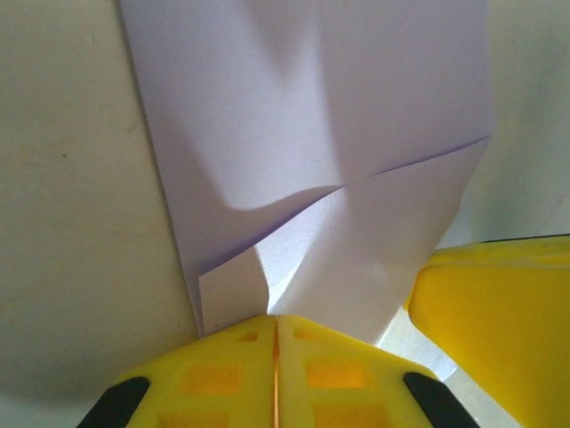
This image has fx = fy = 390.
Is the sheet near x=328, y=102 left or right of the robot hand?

Easy: right.

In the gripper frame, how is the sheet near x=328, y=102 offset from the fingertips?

Shift 11 mm to the right, 52 mm up and 17 mm forward.

